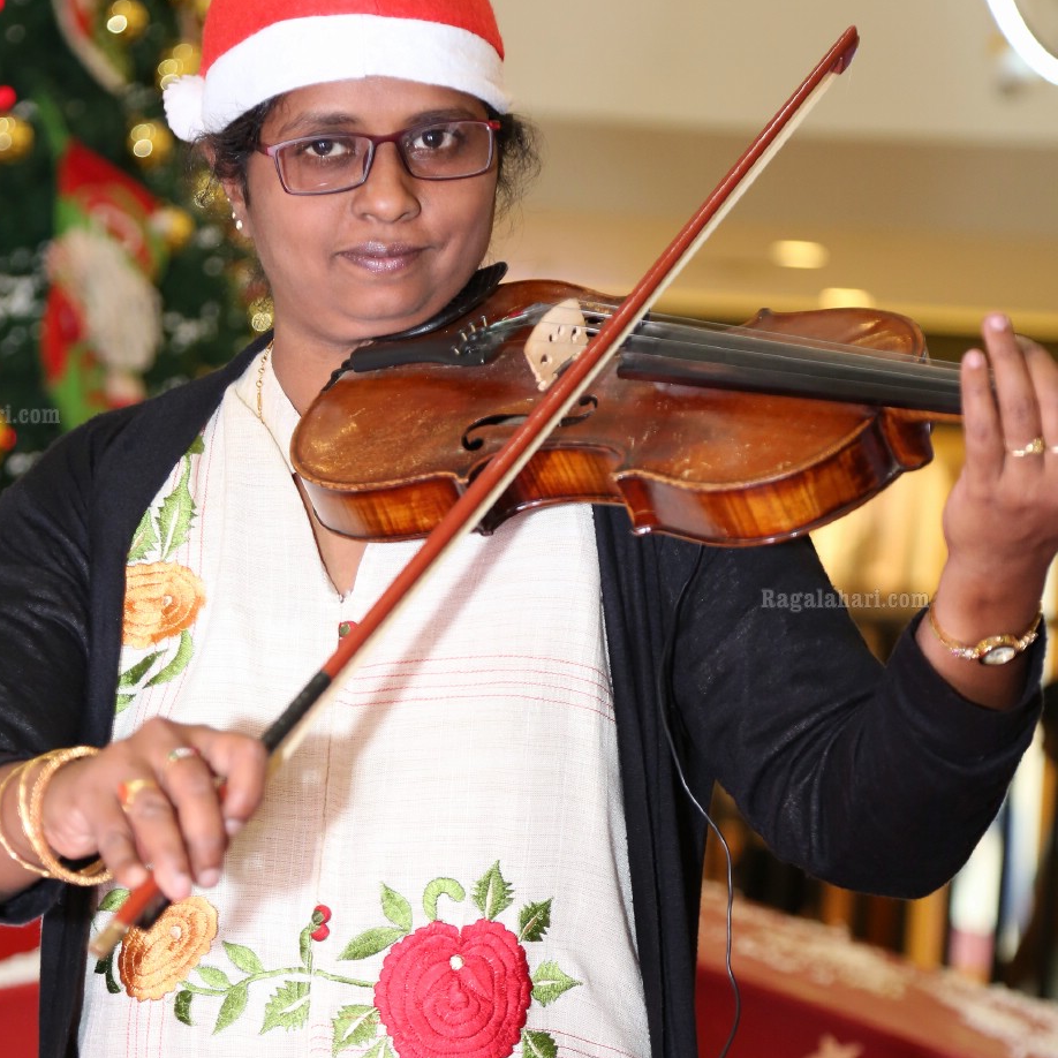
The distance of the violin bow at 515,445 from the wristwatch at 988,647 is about 0.3 m.
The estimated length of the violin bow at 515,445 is 0.7 m.
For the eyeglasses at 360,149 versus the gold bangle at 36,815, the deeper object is the eyeglasses.
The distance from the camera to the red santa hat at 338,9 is 1.9 m.
